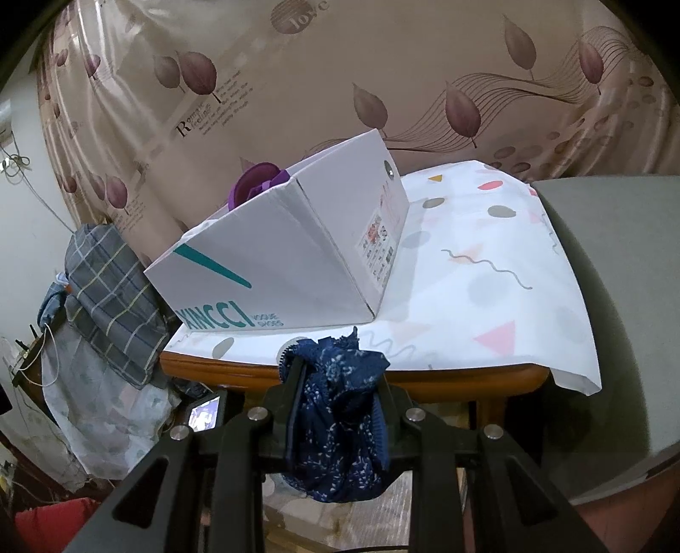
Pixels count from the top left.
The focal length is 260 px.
<question>What's the range from the camera to the surface at (304, 296)? (in metres) Tell me briefly.</question>
<answer>Roughly 0.192 metres.</answer>
<question>From the camera, how far is the surface at (270, 298)? (in metres) Answer in a sentence.</question>
<answer>I'd say 0.208 metres.</answer>
<question>Please tell me the depth of the counter located at (453, 305) as seen from the camera. (in metres) Tell me briefly.</question>
<answer>0.161 metres.</answer>
<question>What distance separates the surface at (359, 389) from the camera? (in metres) Tell me briefly.</question>
<answer>Around 0.091 metres.</answer>
